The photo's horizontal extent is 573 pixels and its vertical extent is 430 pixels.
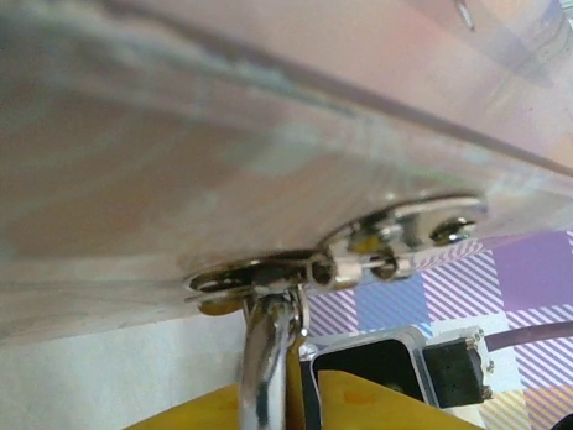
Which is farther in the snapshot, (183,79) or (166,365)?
(166,365)

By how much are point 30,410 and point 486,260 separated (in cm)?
53.7

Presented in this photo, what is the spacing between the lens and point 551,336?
1.827 feet

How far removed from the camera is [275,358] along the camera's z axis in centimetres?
6.2

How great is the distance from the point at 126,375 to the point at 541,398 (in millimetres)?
495

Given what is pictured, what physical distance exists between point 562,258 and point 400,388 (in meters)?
0.484

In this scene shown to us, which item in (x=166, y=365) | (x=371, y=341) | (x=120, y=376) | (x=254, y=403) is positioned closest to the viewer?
(x=254, y=403)

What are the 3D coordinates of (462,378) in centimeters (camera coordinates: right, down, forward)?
(6.5, 6.1, 17.9)

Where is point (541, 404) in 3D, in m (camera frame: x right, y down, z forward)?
(0.289, 0.215, 0.544)

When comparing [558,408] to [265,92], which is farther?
[558,408]

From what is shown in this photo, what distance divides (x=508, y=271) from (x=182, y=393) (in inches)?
17.43

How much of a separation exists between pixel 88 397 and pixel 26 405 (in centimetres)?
3.7

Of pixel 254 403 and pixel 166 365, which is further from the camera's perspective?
pixel 166 365

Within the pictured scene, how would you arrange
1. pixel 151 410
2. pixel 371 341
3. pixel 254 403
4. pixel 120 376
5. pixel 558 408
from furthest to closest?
pixel 558 408 > pixel 151 410 > pixel 120 376 > pixel 371 341 > pixel 254 403

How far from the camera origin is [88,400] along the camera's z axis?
0.211 meters

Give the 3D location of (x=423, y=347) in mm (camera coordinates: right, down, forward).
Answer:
(53, 51, 186)

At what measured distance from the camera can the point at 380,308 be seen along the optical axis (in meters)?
0.612

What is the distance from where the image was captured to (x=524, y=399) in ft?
1.804

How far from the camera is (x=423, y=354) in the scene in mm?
185

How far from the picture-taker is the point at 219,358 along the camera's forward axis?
358 millimetres

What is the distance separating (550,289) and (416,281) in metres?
0.154

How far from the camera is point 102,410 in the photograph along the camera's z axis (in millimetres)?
218

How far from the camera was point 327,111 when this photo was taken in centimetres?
4.1
